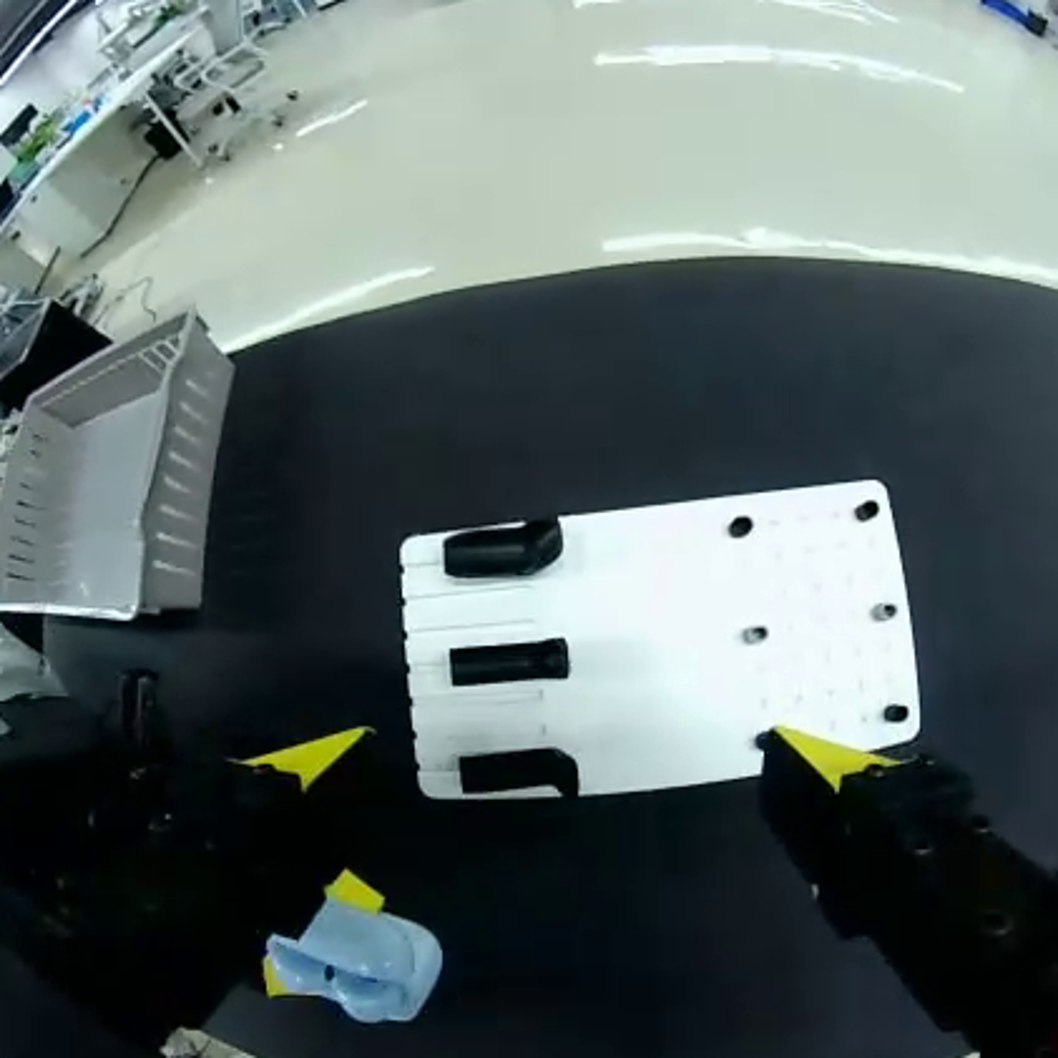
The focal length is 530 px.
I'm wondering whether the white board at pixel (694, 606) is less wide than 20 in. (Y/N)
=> Y.
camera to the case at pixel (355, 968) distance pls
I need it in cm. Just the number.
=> 8.7
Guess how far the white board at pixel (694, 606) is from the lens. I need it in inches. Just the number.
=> 11.3
